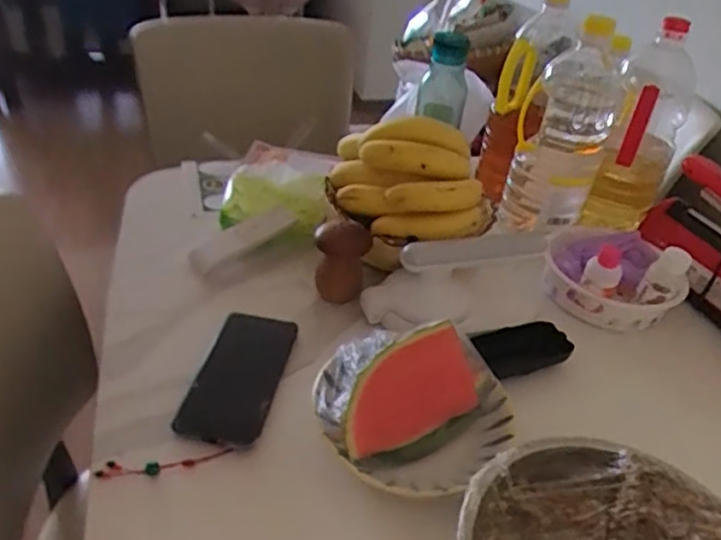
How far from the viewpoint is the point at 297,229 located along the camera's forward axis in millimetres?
750

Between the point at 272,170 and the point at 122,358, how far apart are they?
28.8cm

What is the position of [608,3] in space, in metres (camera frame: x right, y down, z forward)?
(0.621, -0.666, 1.565)

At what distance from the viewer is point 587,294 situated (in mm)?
673

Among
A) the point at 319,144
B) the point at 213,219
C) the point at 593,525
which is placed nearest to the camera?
the point at 593,525

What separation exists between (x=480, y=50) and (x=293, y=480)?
40.68 inches

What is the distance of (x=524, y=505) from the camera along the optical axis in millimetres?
456

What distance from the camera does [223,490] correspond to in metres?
0.509

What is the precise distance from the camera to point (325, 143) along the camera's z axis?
3.984 ft

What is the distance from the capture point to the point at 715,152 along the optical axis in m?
1.005

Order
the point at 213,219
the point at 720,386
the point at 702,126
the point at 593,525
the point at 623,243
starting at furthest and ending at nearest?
the point at 702,126, the point at 213,219, the point at 623,243, the point at 720,386, the point at 593,525

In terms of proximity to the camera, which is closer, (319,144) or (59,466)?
(59,466)

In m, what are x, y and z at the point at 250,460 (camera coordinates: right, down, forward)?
(-0.091, 0.158, 0.519)

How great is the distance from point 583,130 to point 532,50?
0.488 ft

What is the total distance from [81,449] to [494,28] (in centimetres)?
109.5

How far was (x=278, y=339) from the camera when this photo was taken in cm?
61.0

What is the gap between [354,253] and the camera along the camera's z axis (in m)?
0.666

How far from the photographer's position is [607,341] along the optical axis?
26.24 inches

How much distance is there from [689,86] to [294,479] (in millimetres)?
628

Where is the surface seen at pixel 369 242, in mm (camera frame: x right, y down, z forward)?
(9, -29, 660)

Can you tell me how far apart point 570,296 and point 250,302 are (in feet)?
1.175

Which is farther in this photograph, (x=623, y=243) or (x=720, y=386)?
(x=623, y=243)

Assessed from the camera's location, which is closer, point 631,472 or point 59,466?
point 631,472
